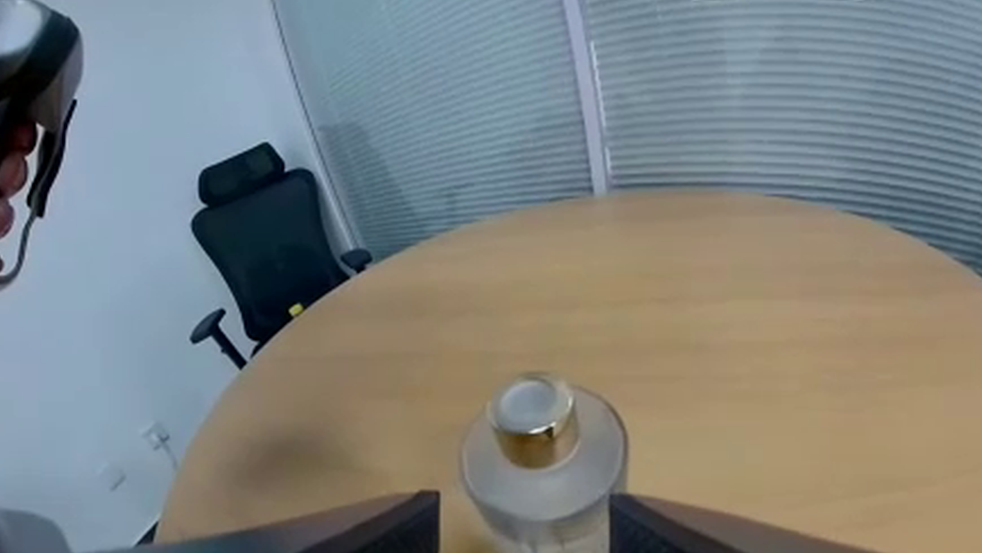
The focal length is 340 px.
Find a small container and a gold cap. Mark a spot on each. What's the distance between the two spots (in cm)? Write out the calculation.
Small container: at (542, 461), depth ≈ 11.2 cm
Gold cap: at (533, 411), depth ≈ 11.1 cm
Offset in the image plane ≈ 1.8 cm
Depth offset = 11.2 − 11.1 = 0.1 cm
Total distance = √(offset in the image plane² + depth offset²) = √(1.8² + 0.1²) = 1.8 cm
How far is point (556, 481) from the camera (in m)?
0.112
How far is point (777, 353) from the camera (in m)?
0.234
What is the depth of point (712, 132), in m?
0.595
